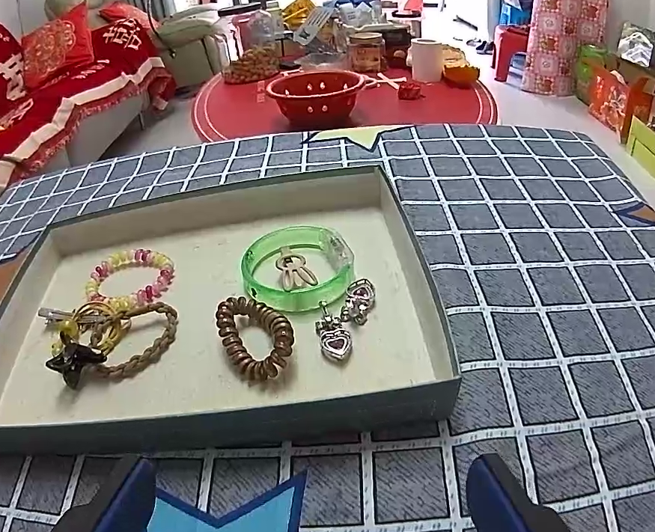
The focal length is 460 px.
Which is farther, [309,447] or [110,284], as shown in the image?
[110,284]

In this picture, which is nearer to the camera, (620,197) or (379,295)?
(379,295)

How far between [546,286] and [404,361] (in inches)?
4.75

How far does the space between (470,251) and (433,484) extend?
0.18 m

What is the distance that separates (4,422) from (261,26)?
50.13 inches

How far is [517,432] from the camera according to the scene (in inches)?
8.11

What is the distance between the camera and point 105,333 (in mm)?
278

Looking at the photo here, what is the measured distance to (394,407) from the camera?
202 millimetres

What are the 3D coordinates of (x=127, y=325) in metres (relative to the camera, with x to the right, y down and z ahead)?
(-0.132, 0.036, 0.283)

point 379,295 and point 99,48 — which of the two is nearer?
point 379,295

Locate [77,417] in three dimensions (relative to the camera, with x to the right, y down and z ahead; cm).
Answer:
(-14.7, 8.4, 23.1)

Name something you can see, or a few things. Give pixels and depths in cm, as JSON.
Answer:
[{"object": "shallow grey-blue cardboard tray", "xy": [201, 426], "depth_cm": 19.8}]

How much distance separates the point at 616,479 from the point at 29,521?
1.014 ft

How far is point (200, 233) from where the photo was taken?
1.191ft

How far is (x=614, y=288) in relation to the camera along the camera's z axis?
28.2cm

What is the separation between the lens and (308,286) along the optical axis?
0.28 metres

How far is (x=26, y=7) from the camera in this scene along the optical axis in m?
2.17

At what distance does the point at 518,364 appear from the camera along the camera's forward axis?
0.786 feet
